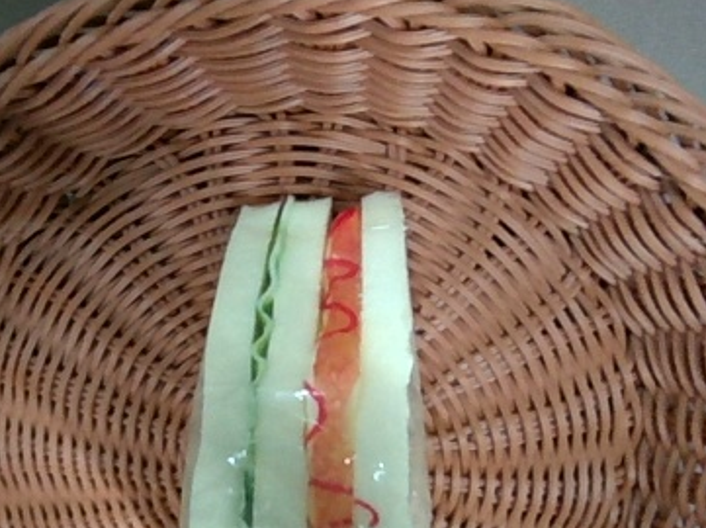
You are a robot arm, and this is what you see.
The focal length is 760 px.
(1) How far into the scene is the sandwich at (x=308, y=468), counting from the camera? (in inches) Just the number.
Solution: 6.6
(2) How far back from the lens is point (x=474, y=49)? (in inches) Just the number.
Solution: 7.4
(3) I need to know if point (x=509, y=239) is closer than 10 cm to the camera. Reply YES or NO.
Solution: NO.
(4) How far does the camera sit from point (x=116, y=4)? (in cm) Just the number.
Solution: 18.1
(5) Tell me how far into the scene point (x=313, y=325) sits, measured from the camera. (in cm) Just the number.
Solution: 18.8
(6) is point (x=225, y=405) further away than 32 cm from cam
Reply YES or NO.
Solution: NO.
